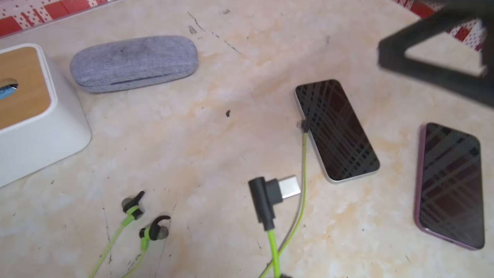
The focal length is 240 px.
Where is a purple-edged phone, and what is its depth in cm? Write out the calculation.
Location: (450, 198)
Edge pixels: (417, 186), (481, 186)
Apparent size = 481 - 417 = 64 px
Real size ≈ 8.0 cm
Distance = focal length × real size / apparent size = 240 × 8.0 / 64 = 30.0 cm
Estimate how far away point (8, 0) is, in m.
0.391
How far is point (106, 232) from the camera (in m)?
0.243
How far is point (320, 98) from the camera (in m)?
0.335
